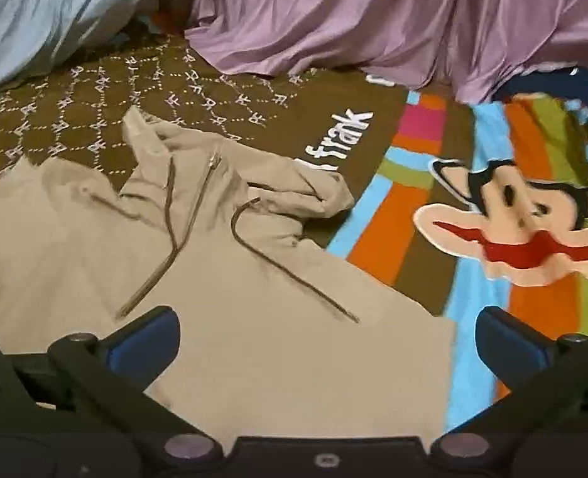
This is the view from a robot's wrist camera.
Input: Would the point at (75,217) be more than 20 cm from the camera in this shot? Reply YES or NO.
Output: YES
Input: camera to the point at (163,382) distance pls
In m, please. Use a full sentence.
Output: The camera is separated from the point at (163,382) by 0.375 m.
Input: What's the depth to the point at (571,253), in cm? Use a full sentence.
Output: The z-distance from the camera to the point at (571,253) is 51.5 cm.
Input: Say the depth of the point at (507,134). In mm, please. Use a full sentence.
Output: From where the picture was taken, the point at (507,134) is about 865 mm away.
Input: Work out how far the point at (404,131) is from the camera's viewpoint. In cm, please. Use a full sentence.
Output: The camera is separated from the point at (404,131) by 86.5 cm.
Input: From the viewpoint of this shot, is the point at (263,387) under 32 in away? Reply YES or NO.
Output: YES
